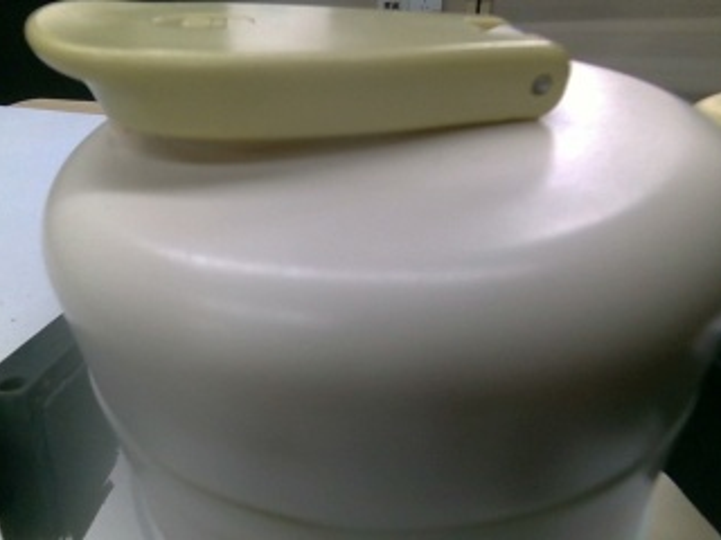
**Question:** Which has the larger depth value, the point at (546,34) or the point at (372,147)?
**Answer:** It's the point at (546,34).

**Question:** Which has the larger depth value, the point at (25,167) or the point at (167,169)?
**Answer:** It's the point at (25,167).

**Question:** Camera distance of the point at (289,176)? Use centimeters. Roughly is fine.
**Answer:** 6 cm, roughly.

